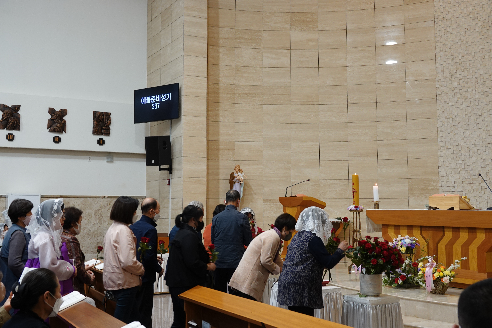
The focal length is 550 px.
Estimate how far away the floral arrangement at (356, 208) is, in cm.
840.0
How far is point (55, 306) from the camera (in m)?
2.665
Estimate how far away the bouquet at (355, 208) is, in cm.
840.0
